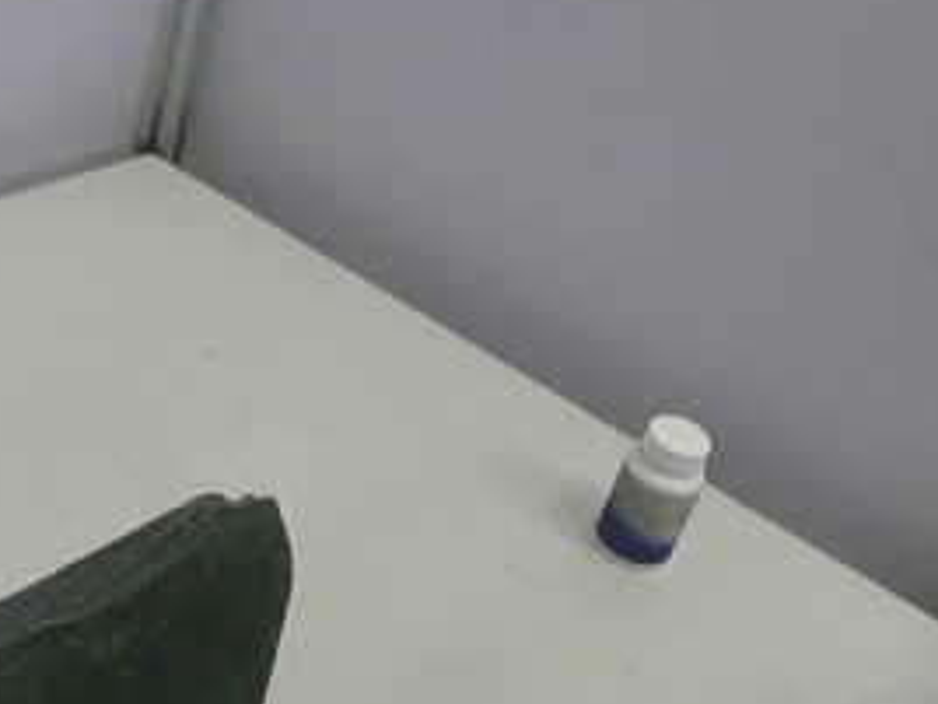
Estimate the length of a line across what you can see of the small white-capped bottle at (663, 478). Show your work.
Physical size ≈ 9.4 cm
Opposite edges: (623, 559), (692, 421)
Size in pixels = sqrt((692 - 623)^2 + (559 - 421)^2) = 154 px
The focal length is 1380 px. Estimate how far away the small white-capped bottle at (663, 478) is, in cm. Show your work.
Distance = focal length * physical size / size in pixels = 1380 * 9.4 / 154 = 84.2 cm
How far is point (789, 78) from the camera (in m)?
0.88
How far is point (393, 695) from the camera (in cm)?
68.2
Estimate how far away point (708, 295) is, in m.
0.95
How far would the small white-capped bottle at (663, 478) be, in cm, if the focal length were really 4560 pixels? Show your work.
Distance = focal length * physical size / size in pixels = 4560 * 9.4 / 154 = 278.3 cm
